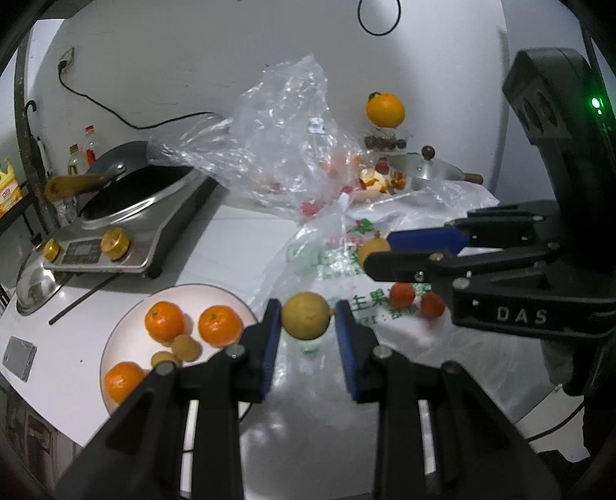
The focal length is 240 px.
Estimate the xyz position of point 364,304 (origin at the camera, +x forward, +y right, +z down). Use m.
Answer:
(0.244, 0.062, 0.060)

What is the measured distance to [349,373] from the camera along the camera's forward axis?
0.247 feet

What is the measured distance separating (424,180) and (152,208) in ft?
1.443

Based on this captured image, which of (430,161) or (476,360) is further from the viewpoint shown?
(430,161)

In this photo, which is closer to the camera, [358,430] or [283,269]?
[358,430]

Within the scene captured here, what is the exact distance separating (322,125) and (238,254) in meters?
0.250

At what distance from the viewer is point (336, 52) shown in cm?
46.7

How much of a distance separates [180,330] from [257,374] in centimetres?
16.6

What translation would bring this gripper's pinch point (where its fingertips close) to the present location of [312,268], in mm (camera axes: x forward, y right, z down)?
(148, 7, -11)

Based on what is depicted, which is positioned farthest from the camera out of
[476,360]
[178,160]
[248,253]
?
[178,160]

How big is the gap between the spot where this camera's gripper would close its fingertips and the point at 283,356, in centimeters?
9.2

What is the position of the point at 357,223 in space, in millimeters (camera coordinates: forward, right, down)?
(299, 65, -32)

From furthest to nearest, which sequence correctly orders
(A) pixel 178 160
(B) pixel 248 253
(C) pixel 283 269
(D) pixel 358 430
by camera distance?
(A) pixel 178 160 → (B) pixel 248 253 → (C) pixel 283 269 → (D) pixel 358 430

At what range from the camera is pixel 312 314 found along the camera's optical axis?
0.108 m

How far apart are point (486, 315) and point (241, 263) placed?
29.0 cm

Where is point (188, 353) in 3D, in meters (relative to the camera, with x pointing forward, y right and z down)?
(0.177, -0.106, 0.094)

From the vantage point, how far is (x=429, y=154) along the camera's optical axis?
0.384m

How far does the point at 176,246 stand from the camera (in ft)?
1.158

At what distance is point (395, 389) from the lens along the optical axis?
0.058 metres

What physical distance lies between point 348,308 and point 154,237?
0.788 feet

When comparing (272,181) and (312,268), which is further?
(272,181)

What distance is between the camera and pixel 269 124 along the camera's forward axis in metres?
0.312

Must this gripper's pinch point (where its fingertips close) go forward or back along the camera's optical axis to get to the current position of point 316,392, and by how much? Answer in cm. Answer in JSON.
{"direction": "forward", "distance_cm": 3.6}

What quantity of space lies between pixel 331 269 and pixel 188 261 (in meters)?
0.207

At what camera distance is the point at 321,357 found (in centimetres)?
19.3

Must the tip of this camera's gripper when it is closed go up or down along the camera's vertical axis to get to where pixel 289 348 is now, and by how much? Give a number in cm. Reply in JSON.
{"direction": "down", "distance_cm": 5.6}

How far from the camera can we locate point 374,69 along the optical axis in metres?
0.498
